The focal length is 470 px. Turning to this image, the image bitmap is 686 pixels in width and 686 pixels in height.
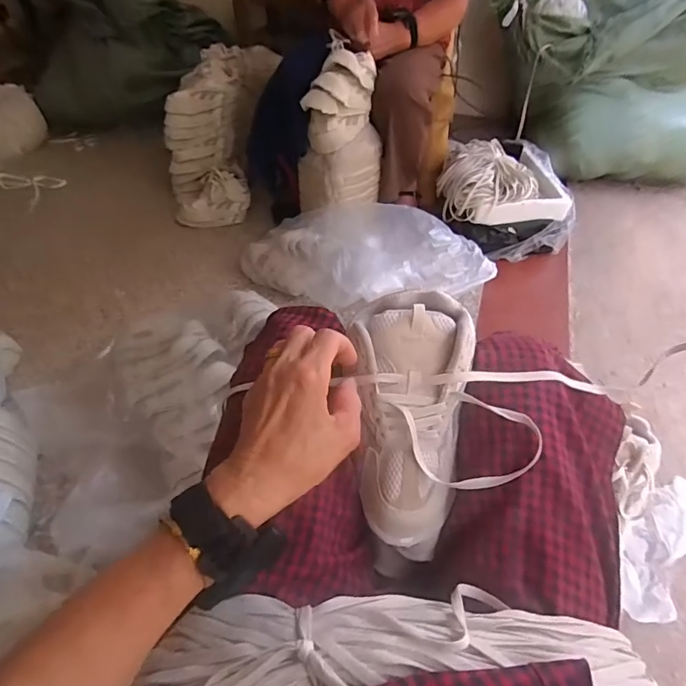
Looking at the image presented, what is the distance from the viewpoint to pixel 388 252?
3.488 feet

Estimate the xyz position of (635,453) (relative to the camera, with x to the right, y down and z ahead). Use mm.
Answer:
(405, 153, 648)

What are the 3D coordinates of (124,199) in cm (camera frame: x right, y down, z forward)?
(-70.0, -45.8, 149.5)

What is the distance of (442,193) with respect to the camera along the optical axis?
1.32m

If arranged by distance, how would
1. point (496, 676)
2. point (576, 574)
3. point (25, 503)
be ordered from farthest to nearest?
point (25, 503)
point (576, 574)
point (496, 676)

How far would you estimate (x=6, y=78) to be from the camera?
190.6 centimetres

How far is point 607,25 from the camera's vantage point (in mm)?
1357

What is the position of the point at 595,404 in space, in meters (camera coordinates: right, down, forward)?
(0.239, 0.059, 0.442)

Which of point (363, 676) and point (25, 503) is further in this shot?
point (25, 503)

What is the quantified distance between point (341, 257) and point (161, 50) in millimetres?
1251

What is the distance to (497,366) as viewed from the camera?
0.42 metres

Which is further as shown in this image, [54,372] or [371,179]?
[371,179]

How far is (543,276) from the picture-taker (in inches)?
49.06

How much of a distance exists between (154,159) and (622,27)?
1534mm

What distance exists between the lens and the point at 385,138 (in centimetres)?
114.5

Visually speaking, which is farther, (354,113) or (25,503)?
(354,113)

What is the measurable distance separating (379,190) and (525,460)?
99.7 centimetres

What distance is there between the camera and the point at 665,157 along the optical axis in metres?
1.52

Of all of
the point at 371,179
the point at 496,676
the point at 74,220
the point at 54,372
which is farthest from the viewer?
the point at 74,220

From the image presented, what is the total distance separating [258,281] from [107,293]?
0.37 meters

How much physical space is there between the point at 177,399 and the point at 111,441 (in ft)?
0.43

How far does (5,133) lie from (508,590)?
2076 mm

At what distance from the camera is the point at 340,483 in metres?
0.40
